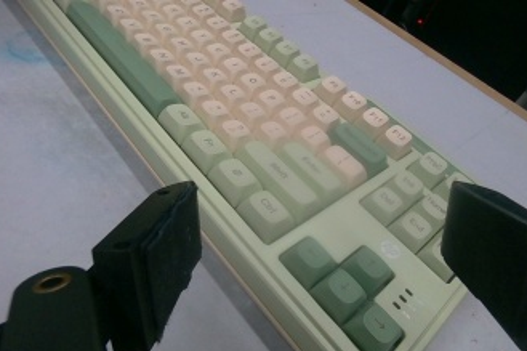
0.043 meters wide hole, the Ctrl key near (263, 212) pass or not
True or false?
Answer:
True
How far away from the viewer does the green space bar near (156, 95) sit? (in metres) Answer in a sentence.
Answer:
The green space bar near (156, 95) sits about 0.187 meters away.
